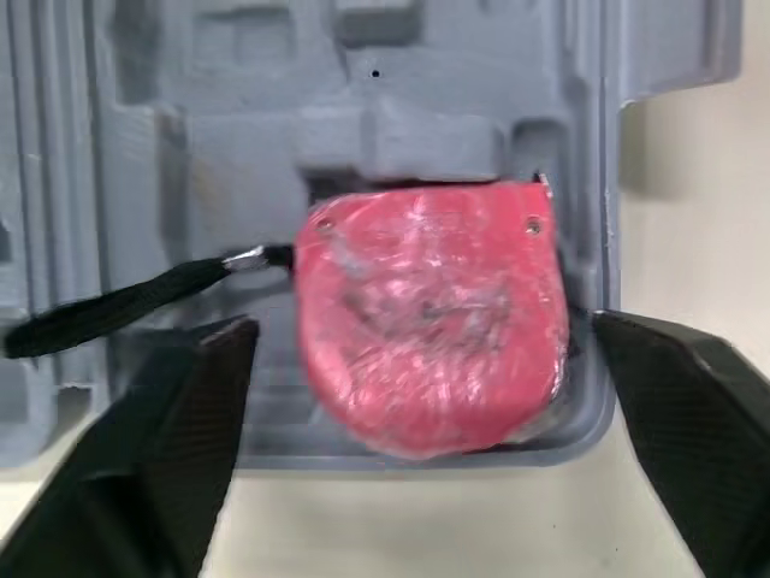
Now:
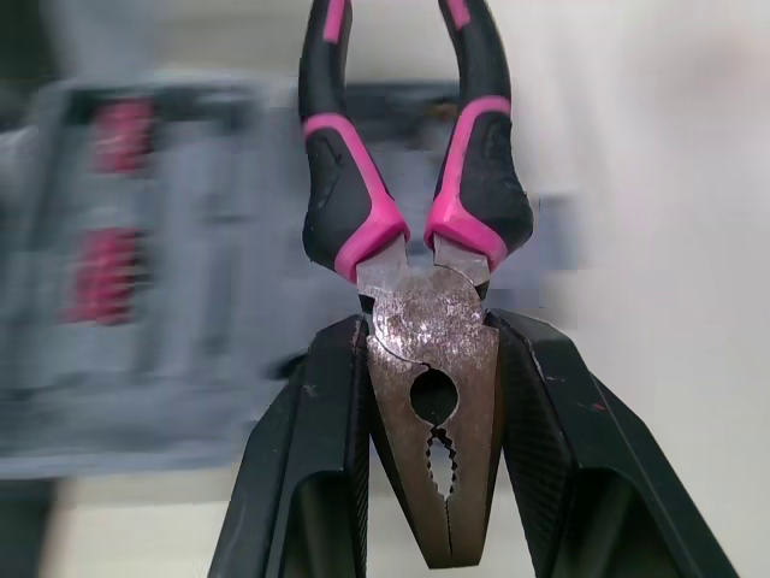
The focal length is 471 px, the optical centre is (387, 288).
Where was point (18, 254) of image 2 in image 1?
out of view
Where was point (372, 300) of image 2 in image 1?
moved
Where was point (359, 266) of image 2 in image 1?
moved
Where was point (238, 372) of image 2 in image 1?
[35, 297]
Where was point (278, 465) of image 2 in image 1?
on the gripper
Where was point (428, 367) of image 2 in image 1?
moved
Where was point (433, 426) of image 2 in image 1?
moved
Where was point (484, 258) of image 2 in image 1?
moved
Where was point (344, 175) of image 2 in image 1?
moved
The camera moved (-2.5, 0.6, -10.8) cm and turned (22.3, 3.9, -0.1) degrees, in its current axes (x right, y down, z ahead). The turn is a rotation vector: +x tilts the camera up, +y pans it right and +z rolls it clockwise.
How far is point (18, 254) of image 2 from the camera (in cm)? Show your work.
In image 1: out of view, so can't triangulate
Depth ≈ 22.0 cm
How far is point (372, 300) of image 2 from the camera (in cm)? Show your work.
In image 1: it moved, so can't triangulate
Depth ≈ 8.8 cm
